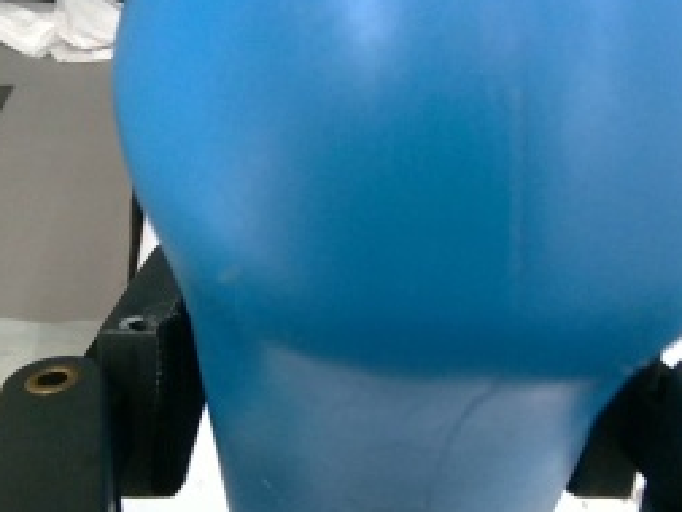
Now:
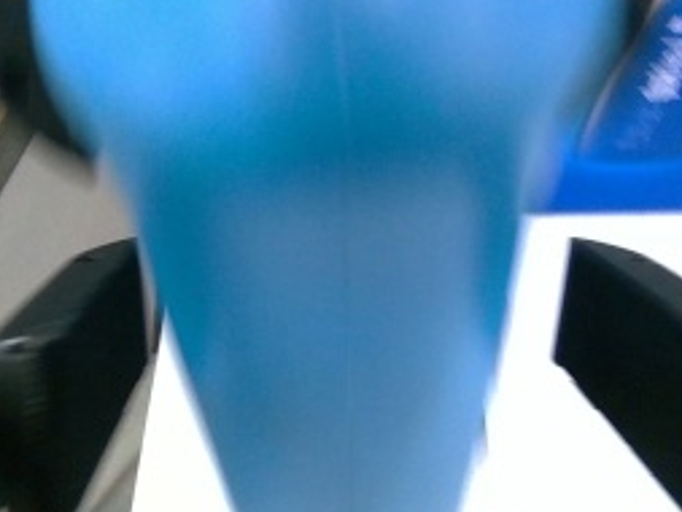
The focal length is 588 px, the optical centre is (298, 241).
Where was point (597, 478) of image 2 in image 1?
hidden
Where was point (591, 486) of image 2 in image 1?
hidden
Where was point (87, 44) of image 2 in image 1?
moved
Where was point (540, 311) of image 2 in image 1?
hidden
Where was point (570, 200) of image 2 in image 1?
hidden
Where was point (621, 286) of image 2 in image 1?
on the gripper
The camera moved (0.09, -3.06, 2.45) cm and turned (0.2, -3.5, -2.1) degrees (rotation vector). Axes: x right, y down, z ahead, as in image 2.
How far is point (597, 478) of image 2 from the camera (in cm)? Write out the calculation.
Match in image 1: hidden, so can't triangulate
Depth by eye ≈ 26.3 cm
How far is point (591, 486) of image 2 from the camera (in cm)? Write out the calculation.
Match in image 1: hidden, so can't triangulate
Depth by eye ≈ 26.0 cm
